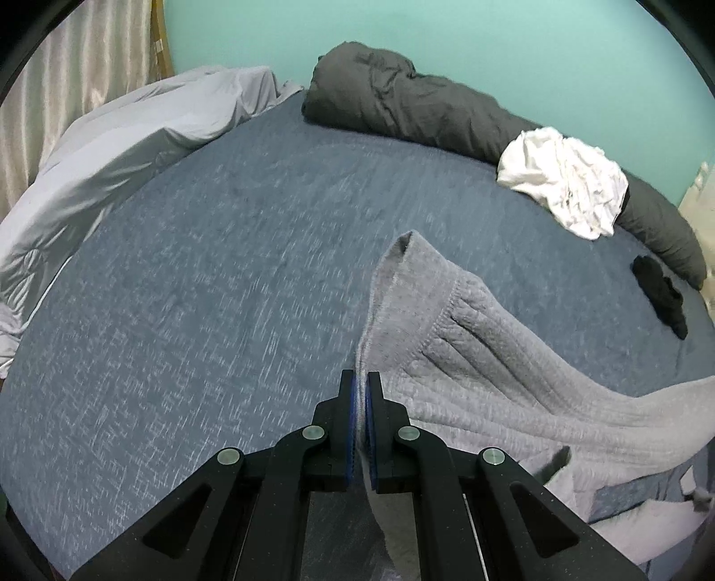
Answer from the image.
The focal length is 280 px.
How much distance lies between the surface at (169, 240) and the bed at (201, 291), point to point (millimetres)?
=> Roughly 127 millimetres
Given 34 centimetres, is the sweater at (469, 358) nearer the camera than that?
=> Yes
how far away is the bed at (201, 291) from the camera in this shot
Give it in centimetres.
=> Roughly 28 centimetres
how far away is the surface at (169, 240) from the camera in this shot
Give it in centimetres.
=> Roughly 32 centimetres
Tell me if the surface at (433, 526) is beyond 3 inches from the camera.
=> No
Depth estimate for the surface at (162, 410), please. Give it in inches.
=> Roughly 7 inches
